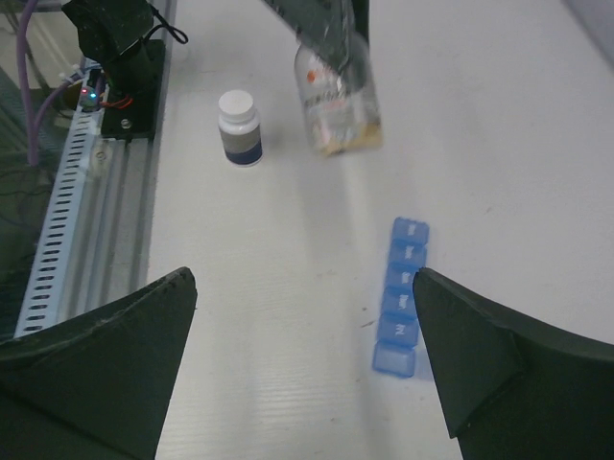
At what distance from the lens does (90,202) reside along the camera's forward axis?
45.2cm

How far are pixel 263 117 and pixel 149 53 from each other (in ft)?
0.720

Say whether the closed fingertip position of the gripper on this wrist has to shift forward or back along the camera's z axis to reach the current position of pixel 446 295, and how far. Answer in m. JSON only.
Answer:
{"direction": "back", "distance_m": 0.033}

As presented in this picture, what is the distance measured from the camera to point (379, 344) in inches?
14.19

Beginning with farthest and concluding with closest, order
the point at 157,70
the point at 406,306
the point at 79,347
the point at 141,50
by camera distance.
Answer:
the point at 157,70 → the point at 141,50 → the point at 406,306 → the point at 79,347

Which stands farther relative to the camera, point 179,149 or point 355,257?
point 179,149

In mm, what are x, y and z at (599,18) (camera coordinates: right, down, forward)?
(506, -373, 647)

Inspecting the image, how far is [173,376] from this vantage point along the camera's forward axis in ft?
0.411

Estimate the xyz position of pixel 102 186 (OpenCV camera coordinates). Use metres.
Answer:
(-0.257, -0.058, 0.463)

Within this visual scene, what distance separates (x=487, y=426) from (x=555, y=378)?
3.3 centimetres

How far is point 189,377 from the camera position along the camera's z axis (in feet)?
1.180

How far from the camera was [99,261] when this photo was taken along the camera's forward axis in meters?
0.417

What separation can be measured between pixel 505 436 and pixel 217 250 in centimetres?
37.2

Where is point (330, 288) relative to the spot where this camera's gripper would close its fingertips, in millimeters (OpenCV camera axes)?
(25, 44, 257)

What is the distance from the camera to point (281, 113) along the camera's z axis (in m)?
0.527

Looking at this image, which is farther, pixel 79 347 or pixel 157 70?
pixel 157 70

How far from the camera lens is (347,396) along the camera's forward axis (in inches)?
14.01

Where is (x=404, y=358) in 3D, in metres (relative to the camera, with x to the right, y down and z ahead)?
(0.091, 0.120, 0.352)

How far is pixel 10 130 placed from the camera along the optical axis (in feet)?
2.966

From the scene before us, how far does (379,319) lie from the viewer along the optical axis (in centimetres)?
39.1

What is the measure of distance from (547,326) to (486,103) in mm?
549

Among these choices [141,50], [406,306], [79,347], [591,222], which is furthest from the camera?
[141,50]

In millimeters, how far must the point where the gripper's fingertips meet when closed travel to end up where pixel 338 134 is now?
115

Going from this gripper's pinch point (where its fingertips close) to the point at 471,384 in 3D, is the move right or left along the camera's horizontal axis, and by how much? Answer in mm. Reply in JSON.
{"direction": "right", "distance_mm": 45}

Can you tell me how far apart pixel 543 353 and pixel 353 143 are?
0.185 meters

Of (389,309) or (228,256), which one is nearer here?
(389,309)

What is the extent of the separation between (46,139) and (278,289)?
385 mm
